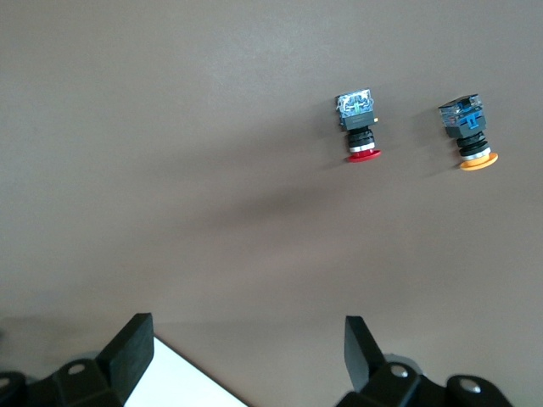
1. Distance of the spot at pixel column 325, row 375 relative to the spot at pixel column 166, row 384? Measure in centimeters. A rough figure will do. Write numbers in words.
twenty-four centimetres
2. For the spot at pixel column 325, row 375 and the spot at pixel column 251, row 225, which is farther from the camera?
the spot at pixel column 325, row 375
3. What's the distance from my viewpoint to the spot at pixel column 487, row 375? Measure in centimeters. A rough figure will do. Write numbers in words.
fifty-one centimetres
